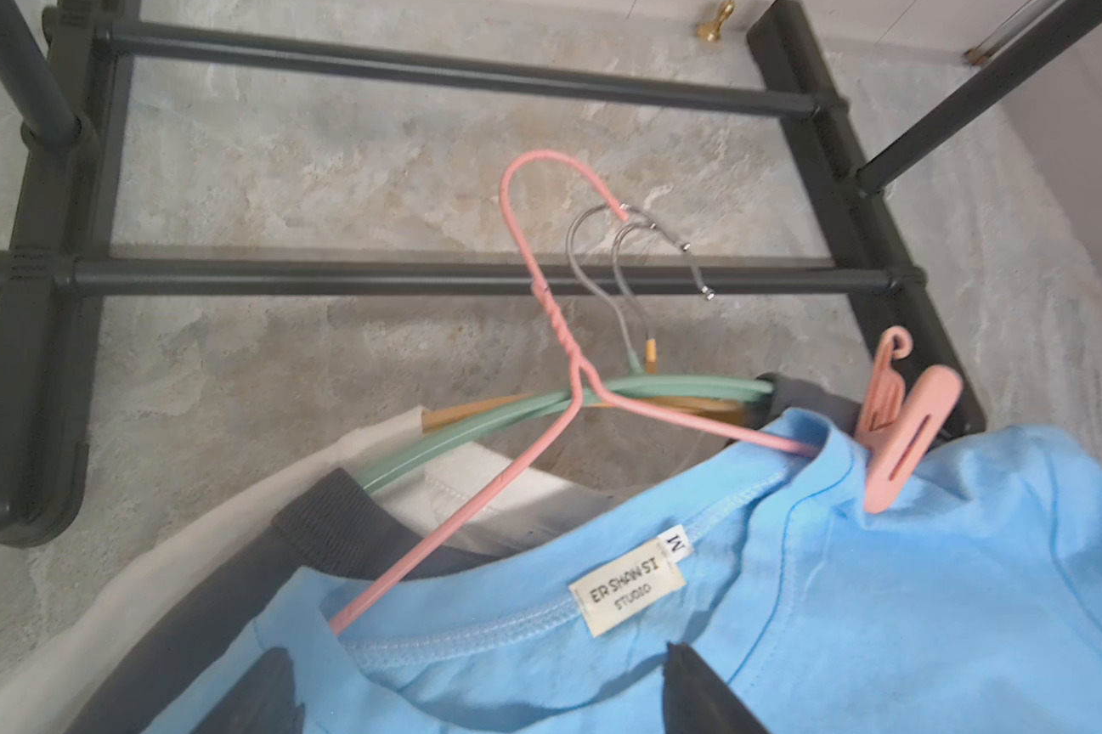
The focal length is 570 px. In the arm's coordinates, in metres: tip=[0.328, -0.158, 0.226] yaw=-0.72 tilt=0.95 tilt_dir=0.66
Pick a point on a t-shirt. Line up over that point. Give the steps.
T-shirt: pixel (940, 641)
Where the gripper would land: (415, 651)
Error right in the image: about 0.186 m
Error up in the image: about 0.001 m
Image right, in the arm's axes = (cos(yaw), sin(yaw)) = (cos(-0.72), sin(-0.72)) = (0.752, -0.659)
Image up, in the arm's axes = (-sin(yaw), cos(yaw)) = (0.659, 0.752)
Move = error right * image right + error up * image up = 0.186 * (0.752, -0.659) + 0.001 * (0.659, 0.752) = (0.141, -0.122) m
Target = tip + move = (0.328, -0.158) + (0.141, -0.122) = (0.469, -0.280) m
Distance to move = sqrt(0.141^2 + (-0.122)^2) = 0.186 m
Lined up before the move (within 0.02 m)? 0.186 >= 0.02, so no
